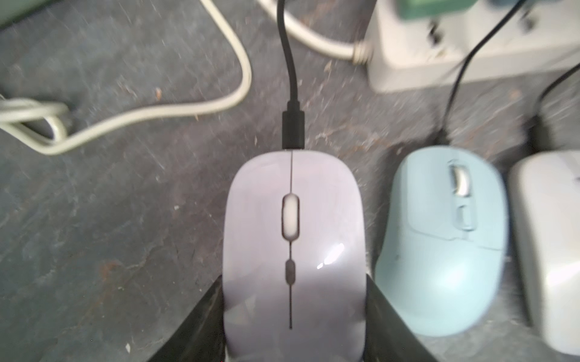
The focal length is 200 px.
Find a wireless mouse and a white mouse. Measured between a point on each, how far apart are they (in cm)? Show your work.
Wireless mouse: pixel (439, 264), depth ≈ 10.4 cm
White mouse: pixel (294, 265), depth ≈ 7.2 cm
Difference in the image plane ≈ 7.6 cm
Depth difference = 10.4 - 7.2 = 3.2 cm
Total distance = √(difference in the image plane² + depth difference²) = √(7.6² + 3.2²) = 8.2 cm
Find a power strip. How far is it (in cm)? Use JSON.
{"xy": [420, 49], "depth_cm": 11.8}
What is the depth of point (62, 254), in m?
0.167
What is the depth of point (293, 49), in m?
0.157
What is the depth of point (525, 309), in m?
0.129
